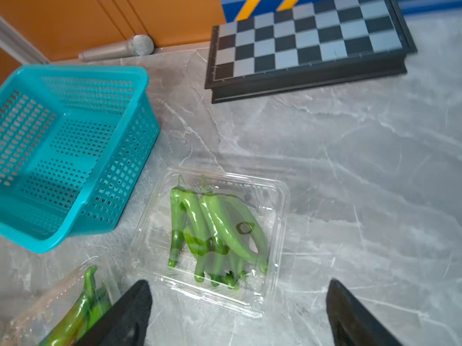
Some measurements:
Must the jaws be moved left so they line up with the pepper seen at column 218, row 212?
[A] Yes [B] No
A
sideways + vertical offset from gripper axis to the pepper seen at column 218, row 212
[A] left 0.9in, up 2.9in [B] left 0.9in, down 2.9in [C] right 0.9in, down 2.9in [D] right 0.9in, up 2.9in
B
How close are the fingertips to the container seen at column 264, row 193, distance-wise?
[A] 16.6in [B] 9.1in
B
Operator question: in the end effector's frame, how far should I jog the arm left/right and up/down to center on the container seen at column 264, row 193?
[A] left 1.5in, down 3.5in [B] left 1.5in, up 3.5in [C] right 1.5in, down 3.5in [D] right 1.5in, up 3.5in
C
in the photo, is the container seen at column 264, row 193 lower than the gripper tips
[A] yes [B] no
B
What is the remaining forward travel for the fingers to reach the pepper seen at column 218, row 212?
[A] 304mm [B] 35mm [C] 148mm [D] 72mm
C
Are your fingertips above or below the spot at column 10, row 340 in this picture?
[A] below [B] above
B
